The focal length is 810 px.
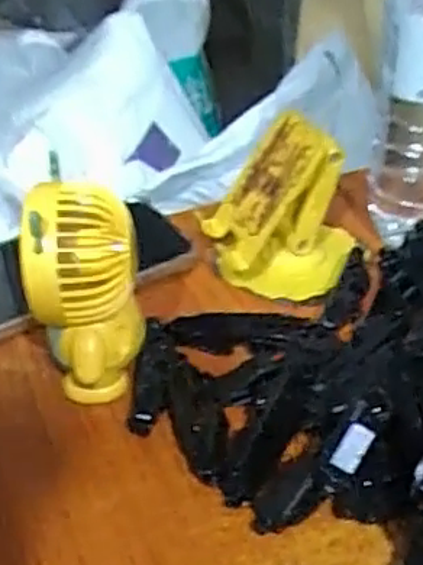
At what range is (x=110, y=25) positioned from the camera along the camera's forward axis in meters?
0.989

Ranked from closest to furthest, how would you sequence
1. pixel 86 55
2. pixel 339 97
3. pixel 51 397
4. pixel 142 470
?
pixel 142 470 → pixel 51 397 → pixel 339 97 → pixel 86 55

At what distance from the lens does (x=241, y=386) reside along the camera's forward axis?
0.405 m

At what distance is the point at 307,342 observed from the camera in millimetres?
421

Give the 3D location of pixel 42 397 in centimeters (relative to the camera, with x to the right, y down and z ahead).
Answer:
(-8.6, 5.9, 42.4)

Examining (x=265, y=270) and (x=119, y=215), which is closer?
(x=119, y=215)

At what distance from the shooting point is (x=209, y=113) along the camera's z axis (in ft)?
3.648

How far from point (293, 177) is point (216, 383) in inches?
5.28

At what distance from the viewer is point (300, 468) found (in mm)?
364

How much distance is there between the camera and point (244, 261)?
1.559ft

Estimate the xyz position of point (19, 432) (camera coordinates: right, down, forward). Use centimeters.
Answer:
(-9.5, 7.5, 41.4)

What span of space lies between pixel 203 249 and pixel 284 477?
0.632 feet

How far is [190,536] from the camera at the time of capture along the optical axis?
352 millimetres

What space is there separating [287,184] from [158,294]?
4.07 inches

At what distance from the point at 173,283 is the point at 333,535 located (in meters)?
0.205

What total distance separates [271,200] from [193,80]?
0.635m

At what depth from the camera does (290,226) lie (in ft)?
1.666

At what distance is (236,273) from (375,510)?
188mm

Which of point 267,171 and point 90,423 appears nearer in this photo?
point 90,423

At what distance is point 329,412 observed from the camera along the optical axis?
371 millimetres

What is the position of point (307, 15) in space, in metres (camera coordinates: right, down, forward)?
(0.149, -0.409, 1.262)

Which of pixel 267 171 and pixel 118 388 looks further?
pixel 267 171

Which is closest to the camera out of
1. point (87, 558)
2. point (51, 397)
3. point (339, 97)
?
point (87, 558)
